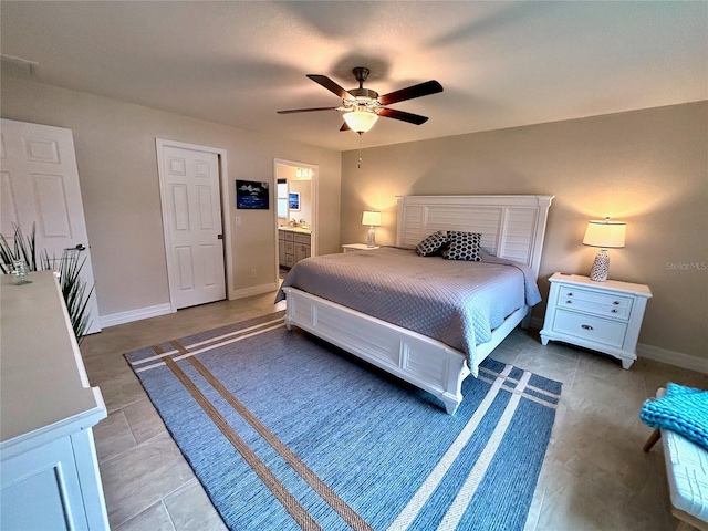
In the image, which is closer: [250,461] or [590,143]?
[250,461]

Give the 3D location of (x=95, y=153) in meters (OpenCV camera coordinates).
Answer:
(-2.56, -1.11, 2.90)

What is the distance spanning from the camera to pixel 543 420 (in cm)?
193

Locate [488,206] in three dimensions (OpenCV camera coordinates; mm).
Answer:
(1640, -722, 3578)

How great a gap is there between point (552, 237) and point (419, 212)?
1.65 meters

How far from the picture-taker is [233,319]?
351cm

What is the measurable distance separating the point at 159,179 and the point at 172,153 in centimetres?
35

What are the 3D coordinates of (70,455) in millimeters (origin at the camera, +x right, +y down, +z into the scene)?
(-605, 405, 625)

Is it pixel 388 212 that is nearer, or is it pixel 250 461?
pixel 250 461

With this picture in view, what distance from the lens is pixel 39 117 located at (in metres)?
2.58

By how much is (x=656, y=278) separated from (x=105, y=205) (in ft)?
17.9

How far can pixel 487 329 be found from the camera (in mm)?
2012

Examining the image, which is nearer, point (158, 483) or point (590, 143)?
point (158, 483)

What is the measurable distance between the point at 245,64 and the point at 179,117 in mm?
1816

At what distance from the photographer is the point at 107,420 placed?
6.00 ft

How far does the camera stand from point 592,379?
2.43 metres

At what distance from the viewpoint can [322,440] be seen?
174 cm

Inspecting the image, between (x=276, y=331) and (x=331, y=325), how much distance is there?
2.68 ft

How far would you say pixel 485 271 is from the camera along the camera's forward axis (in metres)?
2.83

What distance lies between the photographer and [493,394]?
87.0 inches

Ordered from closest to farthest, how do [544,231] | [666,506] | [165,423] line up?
1. [666,506]
2. [165,423]
3. [544,231]

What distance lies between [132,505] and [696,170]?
4506 mm

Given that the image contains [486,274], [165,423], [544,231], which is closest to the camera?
[165,423]
